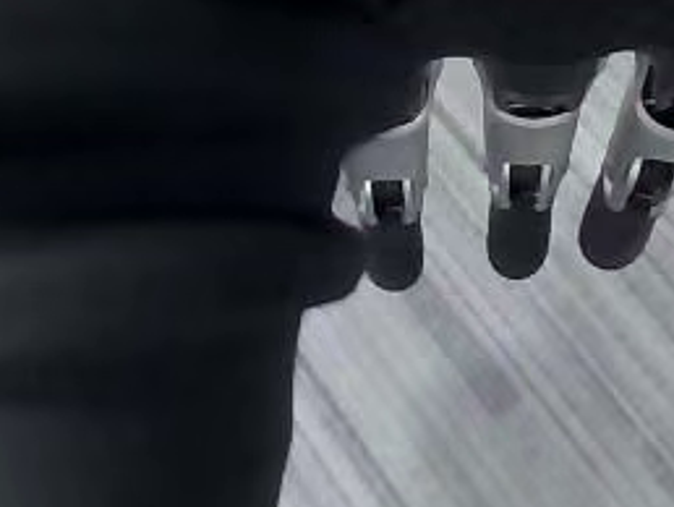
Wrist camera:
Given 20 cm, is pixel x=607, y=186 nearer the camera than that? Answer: Yes
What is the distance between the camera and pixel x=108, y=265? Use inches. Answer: It's 2.0 in away.
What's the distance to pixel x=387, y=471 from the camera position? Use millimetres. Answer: Pixel x=387, y=471 sits about 613 mm away.
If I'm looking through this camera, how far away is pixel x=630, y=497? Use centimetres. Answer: About 54.8 cm from the camera.
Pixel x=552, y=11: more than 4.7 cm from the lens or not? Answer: Yes
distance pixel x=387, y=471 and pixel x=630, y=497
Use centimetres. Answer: roughly 19.0 cm
